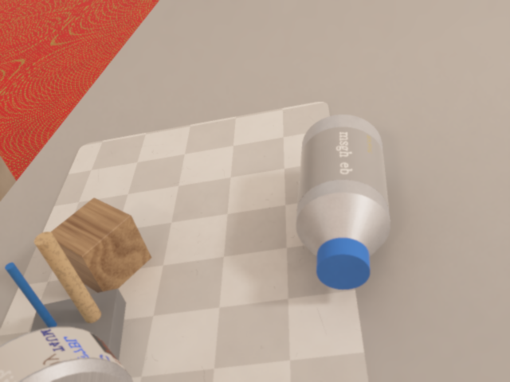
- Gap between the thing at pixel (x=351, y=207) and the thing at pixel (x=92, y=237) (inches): 4.3 inches
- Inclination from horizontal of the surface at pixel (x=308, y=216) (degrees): 55°
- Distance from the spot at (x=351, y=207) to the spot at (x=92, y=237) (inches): 6.6 inches
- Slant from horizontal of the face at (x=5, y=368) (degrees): 4°
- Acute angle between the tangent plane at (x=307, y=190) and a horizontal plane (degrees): 42°
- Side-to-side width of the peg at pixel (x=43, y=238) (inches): 0.4 inches
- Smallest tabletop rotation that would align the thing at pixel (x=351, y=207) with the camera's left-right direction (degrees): 84°
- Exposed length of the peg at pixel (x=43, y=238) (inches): 2.7 inches
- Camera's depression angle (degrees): 38°
